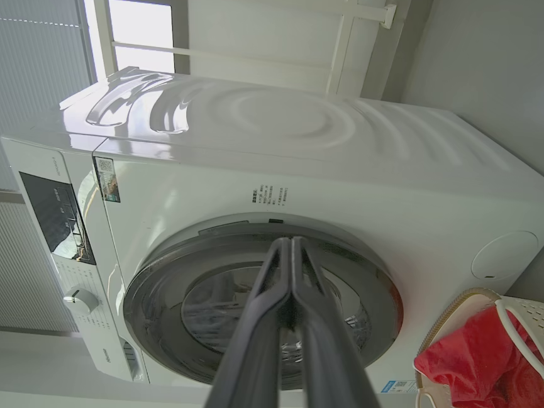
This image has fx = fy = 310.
Between point (460,44) and point (131,361), the one lying at greater depth is point (460,44).
For the machine at pixel (319,153) versus point (360,138), the deeper object is point (360,138).
Comparing how far point (463,272) and point (410,390) are from the camera, the nearer is point (463,272).
Taking depth into account, point (507,294) and the machine at pixel (319,153) are 18.3 inches apart.
Along the camera's viewing axis, point (507,294) is 22.1 inches out.
Measured point to point, point (463,272) and point (131,361) are 26.2 inches apart.
Point (16,84) is at a depth of 56.0 inches.
